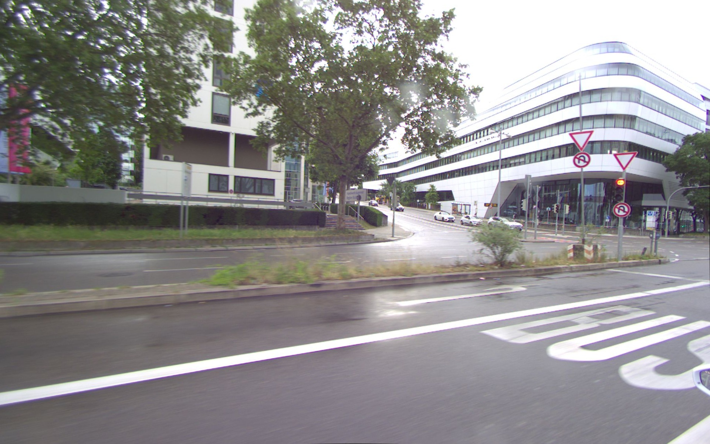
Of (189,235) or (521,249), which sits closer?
(521,249)

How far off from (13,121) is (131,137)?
6.16m

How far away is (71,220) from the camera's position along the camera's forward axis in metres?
20.9

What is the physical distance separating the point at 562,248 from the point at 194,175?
30.2 m

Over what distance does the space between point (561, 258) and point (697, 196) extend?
5752cm

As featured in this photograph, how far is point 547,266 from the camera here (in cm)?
1169

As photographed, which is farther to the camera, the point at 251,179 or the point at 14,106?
the point at 251,179

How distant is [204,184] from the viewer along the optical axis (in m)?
33.7

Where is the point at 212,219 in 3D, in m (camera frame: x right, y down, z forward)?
(-9.86, -0.33, 24.67)

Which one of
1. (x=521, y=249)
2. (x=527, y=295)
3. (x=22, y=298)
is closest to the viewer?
(x=22, y=298)

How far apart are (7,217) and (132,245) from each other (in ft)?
32.2

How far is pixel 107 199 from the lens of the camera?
887 inches

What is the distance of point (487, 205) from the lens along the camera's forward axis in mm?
64565

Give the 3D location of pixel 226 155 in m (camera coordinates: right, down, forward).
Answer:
(-13.03, -6.63, 36.21)

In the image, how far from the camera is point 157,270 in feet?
33.1

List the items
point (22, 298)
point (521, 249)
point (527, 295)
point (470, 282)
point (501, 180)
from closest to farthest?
point (22, 298), point (527, 295), point (470, 282), point (521, 249), point (501, 180)

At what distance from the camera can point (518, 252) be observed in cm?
1285

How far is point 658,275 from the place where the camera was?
1105 centimetres

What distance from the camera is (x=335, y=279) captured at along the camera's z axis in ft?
26.1

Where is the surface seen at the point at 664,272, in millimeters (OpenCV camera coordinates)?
(9939, 1496, 11802)

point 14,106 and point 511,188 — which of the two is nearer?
point 14,106

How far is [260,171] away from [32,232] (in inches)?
860

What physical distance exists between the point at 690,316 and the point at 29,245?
66.2 feet
